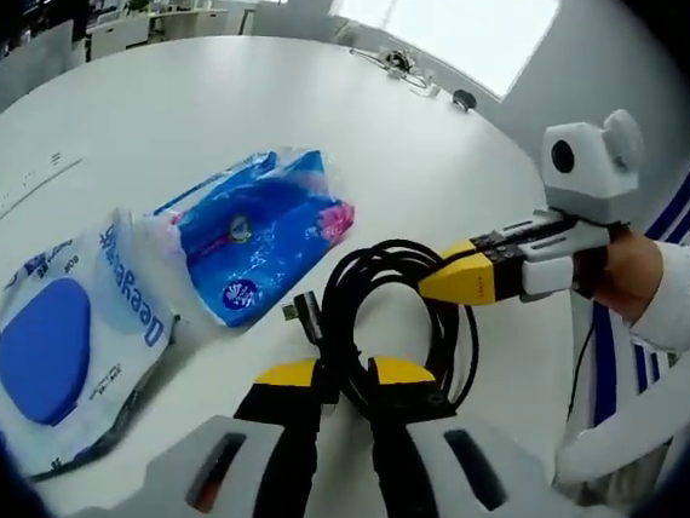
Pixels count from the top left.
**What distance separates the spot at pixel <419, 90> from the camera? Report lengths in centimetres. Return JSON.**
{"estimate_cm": 77.8}

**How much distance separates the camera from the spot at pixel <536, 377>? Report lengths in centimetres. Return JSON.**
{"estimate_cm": 18.7}

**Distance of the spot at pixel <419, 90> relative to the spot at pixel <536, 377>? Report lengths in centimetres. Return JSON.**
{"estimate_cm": 96.3}

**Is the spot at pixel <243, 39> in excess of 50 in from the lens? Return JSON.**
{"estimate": false}

